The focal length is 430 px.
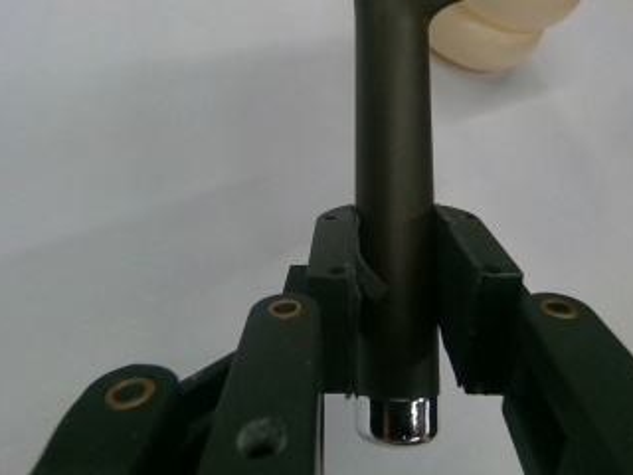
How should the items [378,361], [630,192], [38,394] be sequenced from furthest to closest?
[630,192], [38,394], [378,361]

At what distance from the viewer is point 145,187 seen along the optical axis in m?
0.17

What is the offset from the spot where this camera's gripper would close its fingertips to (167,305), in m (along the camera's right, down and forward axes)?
(-0.070, 0.022, 0.043)

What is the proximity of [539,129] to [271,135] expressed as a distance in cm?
17.6

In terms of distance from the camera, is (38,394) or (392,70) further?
(38,394)

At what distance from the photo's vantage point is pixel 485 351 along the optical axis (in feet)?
0.24

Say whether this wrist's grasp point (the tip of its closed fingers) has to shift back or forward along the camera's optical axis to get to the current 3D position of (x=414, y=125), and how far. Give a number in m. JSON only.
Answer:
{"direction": "back", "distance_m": 0.021}

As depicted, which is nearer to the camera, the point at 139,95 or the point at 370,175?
the point at 370,175

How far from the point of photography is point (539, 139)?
0.26m

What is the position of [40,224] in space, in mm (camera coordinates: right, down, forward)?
(-93, -4, 152)

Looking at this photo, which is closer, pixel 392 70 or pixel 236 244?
pixel 392 70

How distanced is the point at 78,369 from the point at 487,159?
0.21m

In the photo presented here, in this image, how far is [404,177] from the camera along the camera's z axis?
87 millimetres

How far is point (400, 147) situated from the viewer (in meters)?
0.09

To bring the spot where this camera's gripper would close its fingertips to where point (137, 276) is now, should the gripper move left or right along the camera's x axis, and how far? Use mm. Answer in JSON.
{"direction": "left", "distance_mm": 81}

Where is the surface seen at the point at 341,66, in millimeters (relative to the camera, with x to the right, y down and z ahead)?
(14, -91, 228)

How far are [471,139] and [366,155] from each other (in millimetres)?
171

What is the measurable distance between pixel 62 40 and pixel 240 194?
96 mm

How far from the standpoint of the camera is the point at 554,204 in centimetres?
23.9

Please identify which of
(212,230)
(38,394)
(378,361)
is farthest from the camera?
(212,230)

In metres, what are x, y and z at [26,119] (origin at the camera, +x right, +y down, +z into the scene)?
(-0.106, -0.043, 0.165)

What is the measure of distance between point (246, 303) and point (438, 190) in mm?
113

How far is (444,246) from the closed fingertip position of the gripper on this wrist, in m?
0.03

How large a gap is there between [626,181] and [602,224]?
5.3 cm

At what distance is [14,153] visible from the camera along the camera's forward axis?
0.521 feet

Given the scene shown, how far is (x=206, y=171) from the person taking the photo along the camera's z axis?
0.18 metres

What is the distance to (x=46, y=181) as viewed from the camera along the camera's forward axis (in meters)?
0.16
